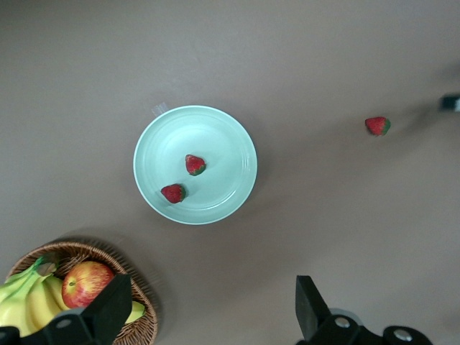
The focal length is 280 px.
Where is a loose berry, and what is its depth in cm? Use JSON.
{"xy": [376, 126], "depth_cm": 47.0}
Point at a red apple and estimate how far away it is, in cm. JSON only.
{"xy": [85, 282], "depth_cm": 43.4}
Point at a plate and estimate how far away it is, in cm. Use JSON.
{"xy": [220, 136], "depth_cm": 46.0}
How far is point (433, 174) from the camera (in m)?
0.525
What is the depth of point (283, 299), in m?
0.557
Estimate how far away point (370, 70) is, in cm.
46.5
